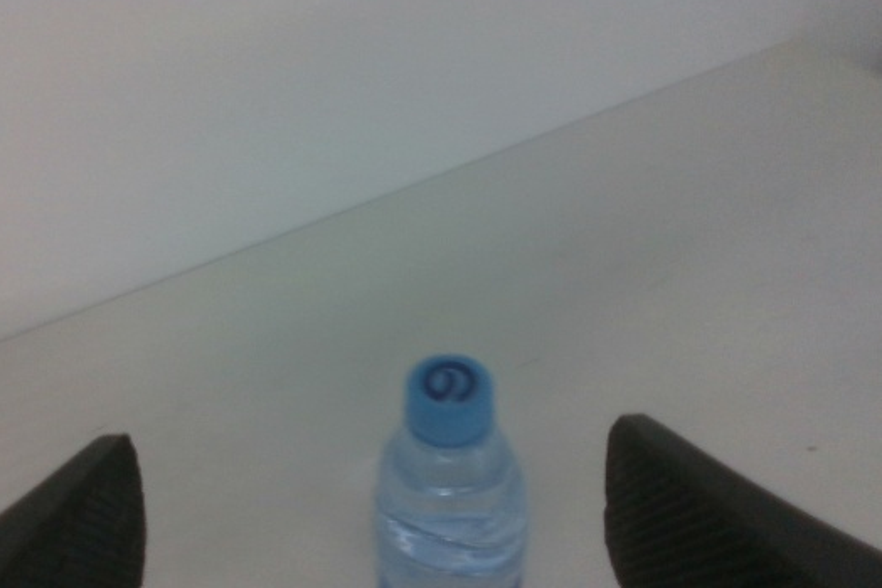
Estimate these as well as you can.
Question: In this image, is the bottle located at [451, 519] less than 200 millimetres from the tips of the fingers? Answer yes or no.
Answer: yes

